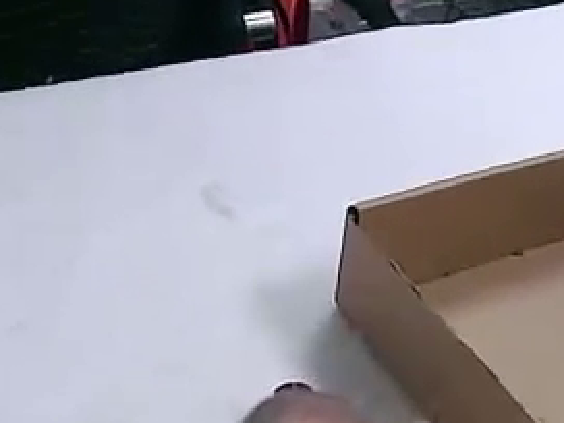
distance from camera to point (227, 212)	423 mm
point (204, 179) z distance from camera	442 mm
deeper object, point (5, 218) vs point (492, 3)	point (492, 3)
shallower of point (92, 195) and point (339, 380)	point (339, 380)
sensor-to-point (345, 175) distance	453 mm
